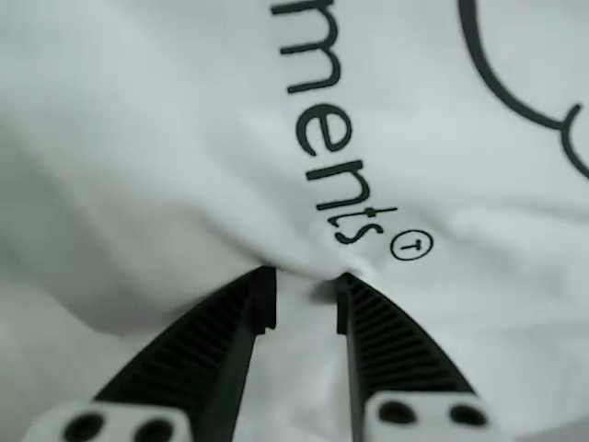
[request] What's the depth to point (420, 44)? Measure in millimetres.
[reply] 99 mm or so.
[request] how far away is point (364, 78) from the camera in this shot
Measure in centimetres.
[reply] Roughly 10.1 cm.
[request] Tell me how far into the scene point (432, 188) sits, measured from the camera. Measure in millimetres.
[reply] Around 117 mm.
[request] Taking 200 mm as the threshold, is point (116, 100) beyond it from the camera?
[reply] no
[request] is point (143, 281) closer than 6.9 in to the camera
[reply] yes
